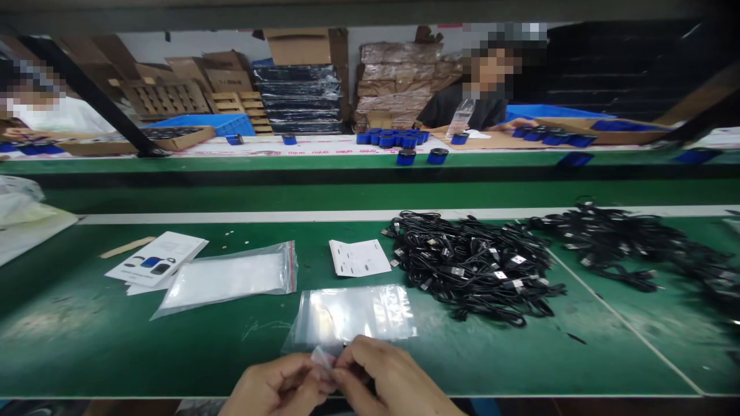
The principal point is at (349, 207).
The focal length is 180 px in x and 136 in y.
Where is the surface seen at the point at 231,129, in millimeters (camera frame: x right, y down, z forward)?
(-758, -668, 1163)

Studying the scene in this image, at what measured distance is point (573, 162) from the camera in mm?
626

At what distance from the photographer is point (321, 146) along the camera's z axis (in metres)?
0.795

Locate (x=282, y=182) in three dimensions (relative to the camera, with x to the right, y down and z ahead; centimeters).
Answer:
(-23.9, -12.0, 64.3)

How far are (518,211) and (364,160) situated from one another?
48.8 centimetres

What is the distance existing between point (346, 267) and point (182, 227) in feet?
1.242

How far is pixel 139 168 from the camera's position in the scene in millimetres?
654

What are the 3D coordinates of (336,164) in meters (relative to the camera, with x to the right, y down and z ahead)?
(-0.048, -0.207, 0.655)

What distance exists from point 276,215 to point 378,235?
9.38 inches

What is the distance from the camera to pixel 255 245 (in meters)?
0.347

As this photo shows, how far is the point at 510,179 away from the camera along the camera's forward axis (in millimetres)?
649

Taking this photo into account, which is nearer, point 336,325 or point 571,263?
point 336,325

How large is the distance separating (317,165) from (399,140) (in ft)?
1.237

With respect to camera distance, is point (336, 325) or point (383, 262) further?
point (383, 262)

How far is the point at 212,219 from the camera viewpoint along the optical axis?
1.324ft

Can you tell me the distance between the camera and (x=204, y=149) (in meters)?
0.773

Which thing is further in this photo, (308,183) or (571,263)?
(308,183)

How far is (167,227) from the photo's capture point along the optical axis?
393mm

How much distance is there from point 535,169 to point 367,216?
695 millimetres

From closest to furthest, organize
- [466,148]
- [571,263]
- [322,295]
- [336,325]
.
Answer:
[336,325], [322,295], [571,263], [466,148]

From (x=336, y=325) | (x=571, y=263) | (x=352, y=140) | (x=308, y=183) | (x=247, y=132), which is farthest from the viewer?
(x=247, y=132)

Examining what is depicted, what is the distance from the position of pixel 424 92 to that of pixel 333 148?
2.838 metres

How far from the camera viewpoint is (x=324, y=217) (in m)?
0.402
